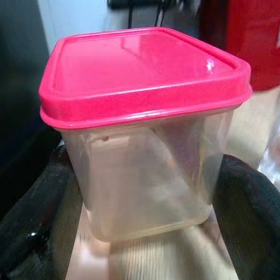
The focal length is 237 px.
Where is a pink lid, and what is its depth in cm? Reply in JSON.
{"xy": [143, 73], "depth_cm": 7.3}
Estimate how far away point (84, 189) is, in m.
0.083
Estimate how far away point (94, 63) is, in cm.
9.4
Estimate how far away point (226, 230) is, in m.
0.079
